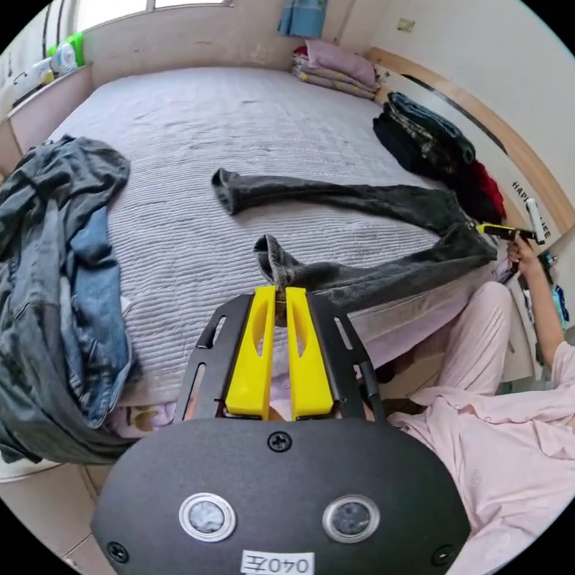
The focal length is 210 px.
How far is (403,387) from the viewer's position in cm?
95.1

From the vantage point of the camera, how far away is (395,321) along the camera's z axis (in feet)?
1.378

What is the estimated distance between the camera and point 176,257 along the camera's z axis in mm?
350

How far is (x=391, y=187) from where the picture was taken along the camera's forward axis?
25.13 inches

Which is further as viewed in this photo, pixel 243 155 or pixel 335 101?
pixel 335 101

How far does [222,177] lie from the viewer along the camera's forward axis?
412 mm

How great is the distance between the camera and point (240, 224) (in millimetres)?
414

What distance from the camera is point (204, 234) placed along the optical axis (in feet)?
1.268

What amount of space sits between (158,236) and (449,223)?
941 millimetres

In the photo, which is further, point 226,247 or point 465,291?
point 465,291

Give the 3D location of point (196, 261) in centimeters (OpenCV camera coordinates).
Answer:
(-16.7, -4.6, 35.3)

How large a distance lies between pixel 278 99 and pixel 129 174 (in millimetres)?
929

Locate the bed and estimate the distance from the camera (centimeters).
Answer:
[223, 120], 62.2 centimeters

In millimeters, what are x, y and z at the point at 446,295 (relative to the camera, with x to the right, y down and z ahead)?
(458, 26, 493)

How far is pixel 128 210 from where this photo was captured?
36.8cm

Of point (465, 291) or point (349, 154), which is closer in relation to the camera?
point (465, 291)

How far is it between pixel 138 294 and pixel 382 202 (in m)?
0.669

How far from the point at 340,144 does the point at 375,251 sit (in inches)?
22.42
